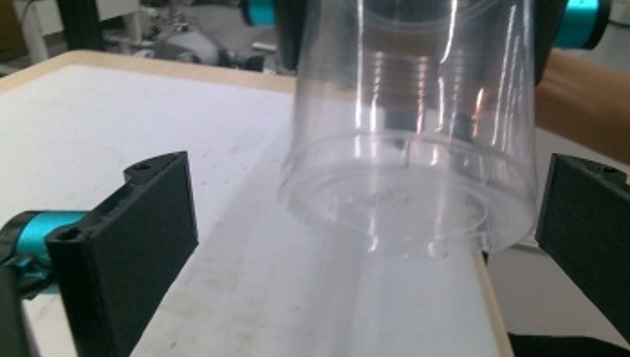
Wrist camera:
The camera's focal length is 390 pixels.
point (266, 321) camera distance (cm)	23.6
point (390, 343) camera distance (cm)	23.0
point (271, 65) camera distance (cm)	243.9
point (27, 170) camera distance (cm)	33.7
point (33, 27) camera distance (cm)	183.0
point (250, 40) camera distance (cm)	292.5
